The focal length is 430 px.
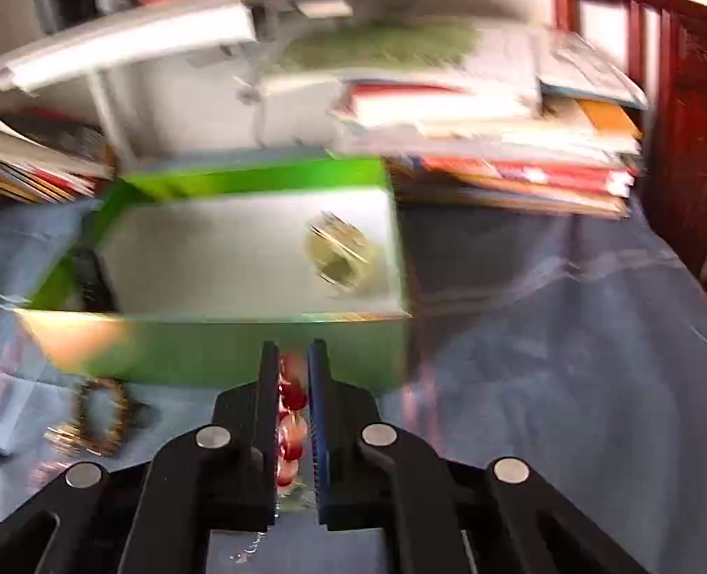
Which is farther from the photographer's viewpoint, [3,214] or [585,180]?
[3,214]

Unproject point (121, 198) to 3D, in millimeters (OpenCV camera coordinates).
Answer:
(-239, -89, 388)

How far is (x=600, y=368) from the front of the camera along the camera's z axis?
0.905 ft

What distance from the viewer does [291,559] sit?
0.20 m

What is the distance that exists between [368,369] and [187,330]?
0.11 meters

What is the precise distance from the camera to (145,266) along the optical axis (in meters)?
0.39

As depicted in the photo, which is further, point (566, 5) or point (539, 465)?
point (566, 5)

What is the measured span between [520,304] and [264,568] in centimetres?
25.9

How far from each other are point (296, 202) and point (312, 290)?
0.10 meters

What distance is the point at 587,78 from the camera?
304mm

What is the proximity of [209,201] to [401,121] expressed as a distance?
207mm

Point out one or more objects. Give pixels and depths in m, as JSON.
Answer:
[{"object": "green box", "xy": [232, 341], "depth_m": 0.250}]

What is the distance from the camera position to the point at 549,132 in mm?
349

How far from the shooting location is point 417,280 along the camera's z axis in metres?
0.36

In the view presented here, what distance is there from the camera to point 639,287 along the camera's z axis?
329 millimetres

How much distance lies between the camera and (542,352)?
0.955 feet

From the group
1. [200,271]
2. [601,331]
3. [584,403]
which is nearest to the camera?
[584,403]

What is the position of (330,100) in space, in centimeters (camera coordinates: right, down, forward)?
(-3.0, -27.4, 58.7)
